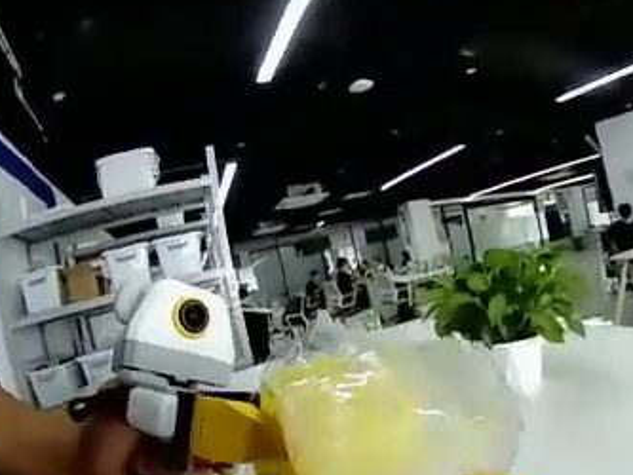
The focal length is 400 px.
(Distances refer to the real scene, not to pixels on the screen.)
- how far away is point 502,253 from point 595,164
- approx. 547 centimeters
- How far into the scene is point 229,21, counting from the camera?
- approx. 241 centimeters
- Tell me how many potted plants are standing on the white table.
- There is one potted plant on the white table.
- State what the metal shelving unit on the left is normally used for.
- It is normally used for storing things such as boxes and bins.
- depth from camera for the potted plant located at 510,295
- approx. 72 centimeters
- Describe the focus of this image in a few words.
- Soft and slightly blurry.
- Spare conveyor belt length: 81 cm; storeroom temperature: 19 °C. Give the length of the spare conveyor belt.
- The spare conveyor belt is 81 cm long.
